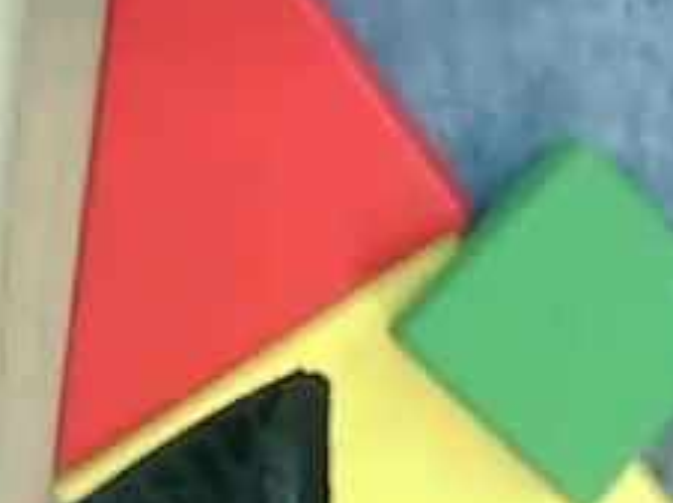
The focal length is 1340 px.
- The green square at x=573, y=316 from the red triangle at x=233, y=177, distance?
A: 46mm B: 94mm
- A
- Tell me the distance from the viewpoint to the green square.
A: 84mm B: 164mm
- B
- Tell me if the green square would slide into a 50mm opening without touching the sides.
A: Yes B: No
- A
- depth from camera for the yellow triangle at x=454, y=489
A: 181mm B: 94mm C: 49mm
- A
